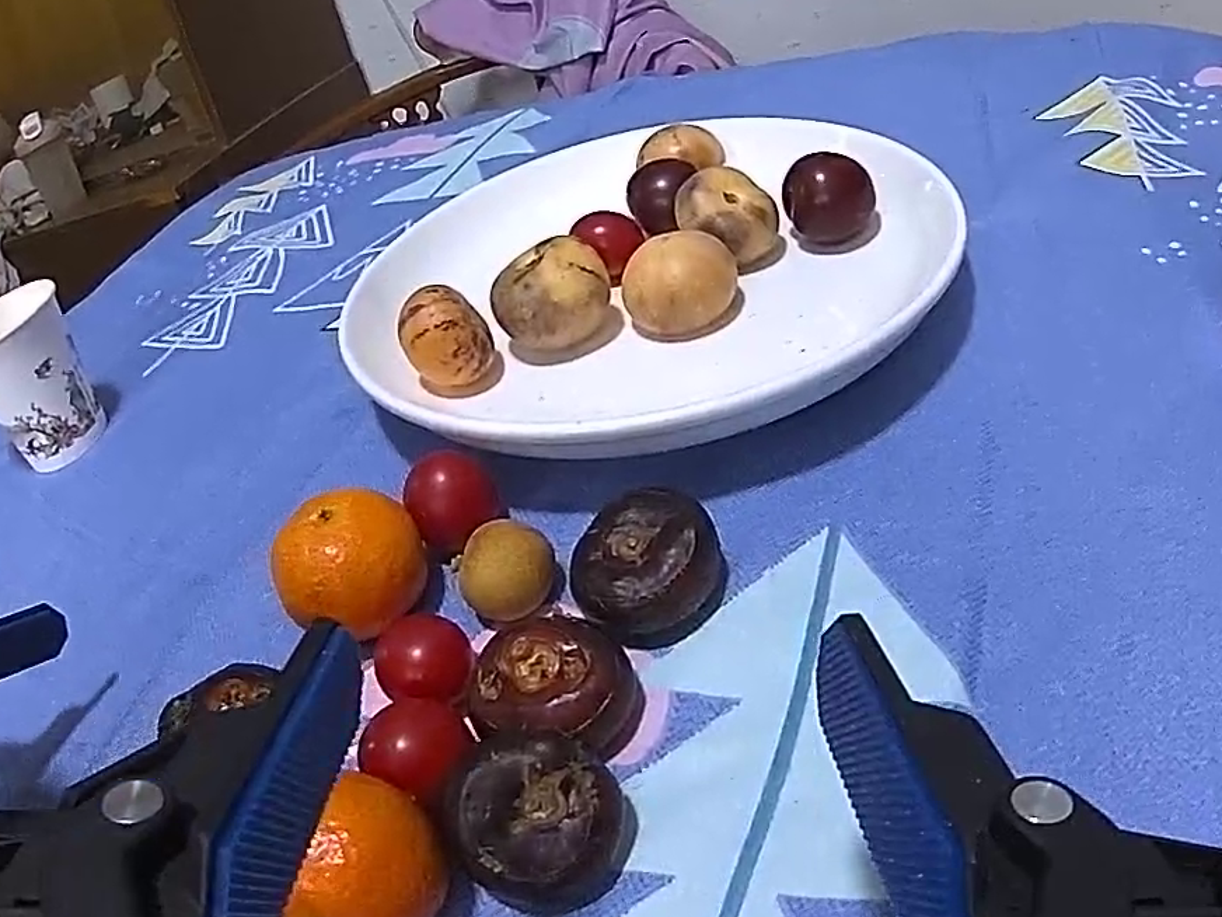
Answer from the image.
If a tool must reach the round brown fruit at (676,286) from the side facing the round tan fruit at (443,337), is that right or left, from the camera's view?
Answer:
left
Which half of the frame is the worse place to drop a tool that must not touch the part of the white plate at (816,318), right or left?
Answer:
right
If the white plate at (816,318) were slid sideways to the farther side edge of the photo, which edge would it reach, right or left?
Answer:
left
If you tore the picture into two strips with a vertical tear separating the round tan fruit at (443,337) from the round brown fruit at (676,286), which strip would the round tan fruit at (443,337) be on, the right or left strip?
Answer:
left
